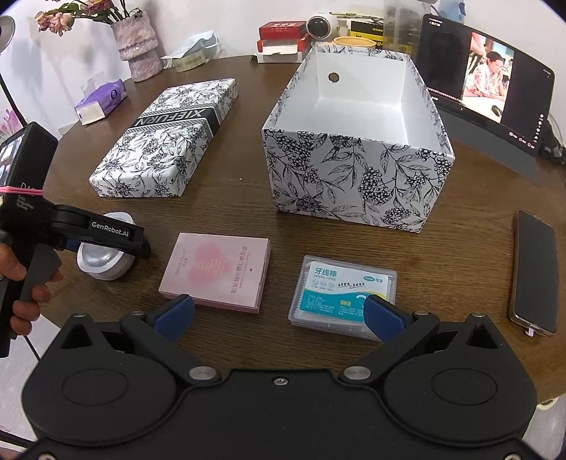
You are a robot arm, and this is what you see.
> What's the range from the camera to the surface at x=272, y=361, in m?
0.192
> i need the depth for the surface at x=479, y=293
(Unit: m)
0.197
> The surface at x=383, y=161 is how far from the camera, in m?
0.187
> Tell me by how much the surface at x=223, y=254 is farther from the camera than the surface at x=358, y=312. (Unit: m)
0.050
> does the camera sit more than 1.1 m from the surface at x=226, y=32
no
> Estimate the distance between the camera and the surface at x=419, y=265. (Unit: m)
0.224
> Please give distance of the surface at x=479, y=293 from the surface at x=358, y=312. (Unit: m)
0.138
